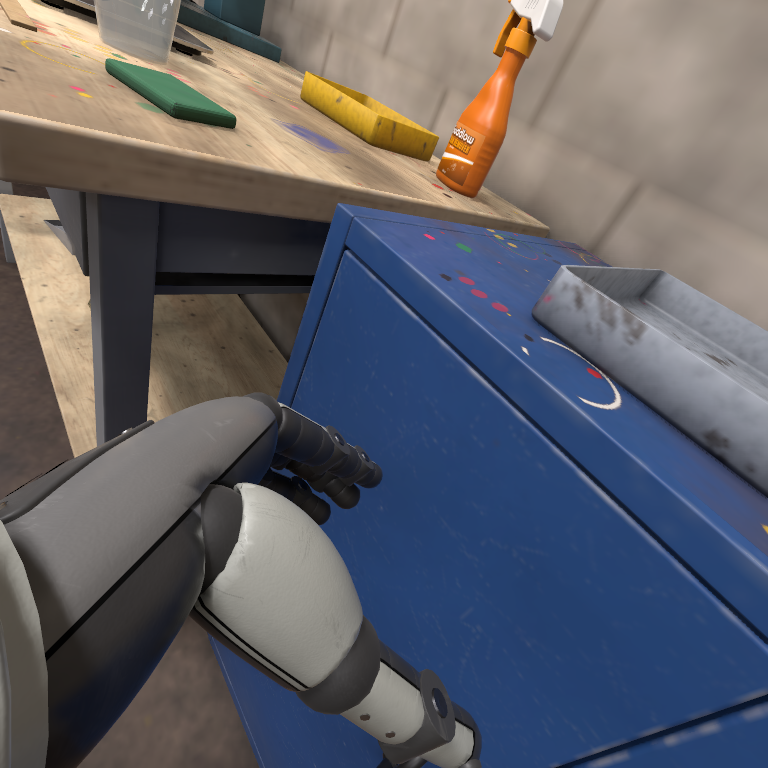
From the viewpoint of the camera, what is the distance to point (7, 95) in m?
0.243

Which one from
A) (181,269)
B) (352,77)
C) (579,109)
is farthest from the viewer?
(352,77)

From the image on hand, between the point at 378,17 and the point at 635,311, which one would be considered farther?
the point at 378,17

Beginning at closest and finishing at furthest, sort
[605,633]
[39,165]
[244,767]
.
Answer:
[605,633] < [39,165] < [244,767]

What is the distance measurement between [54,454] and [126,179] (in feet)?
3.328

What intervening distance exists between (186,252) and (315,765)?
2.092 feet

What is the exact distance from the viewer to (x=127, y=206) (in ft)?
1.080

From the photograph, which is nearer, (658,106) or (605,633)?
(605,633)

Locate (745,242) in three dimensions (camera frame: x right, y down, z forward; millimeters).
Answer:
(429, -168, 492)

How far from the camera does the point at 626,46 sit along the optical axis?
547 millimetres

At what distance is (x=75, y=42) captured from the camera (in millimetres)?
401

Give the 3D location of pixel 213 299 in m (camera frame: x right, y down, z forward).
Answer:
(-0.539, -0.267, 1.312)

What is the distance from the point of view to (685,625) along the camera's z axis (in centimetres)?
19.5

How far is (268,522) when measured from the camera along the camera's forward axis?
0.073 m

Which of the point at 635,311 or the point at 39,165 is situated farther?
the point at 635,311

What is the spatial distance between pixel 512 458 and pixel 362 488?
0.158 m

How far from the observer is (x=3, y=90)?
24.6 centimetres

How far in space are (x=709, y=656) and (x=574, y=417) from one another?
0.121 meters

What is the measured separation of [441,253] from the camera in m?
0.331

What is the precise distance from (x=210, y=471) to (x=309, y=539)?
22 mm

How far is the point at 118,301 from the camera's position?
1.233 ft

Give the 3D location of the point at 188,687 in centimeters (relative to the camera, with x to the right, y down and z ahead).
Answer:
(-36.6, 56.8, 77.6)

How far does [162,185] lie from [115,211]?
0.220 feet
